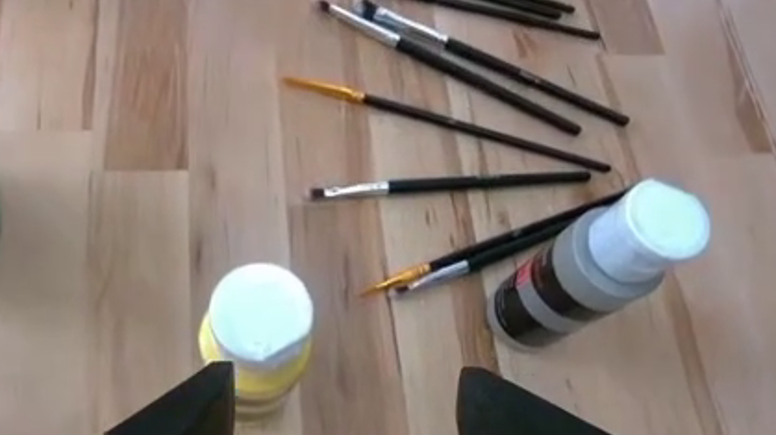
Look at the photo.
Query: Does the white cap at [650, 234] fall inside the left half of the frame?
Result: No.
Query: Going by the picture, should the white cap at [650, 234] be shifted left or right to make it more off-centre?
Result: Right.
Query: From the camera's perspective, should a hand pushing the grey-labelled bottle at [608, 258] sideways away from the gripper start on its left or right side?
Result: Left.
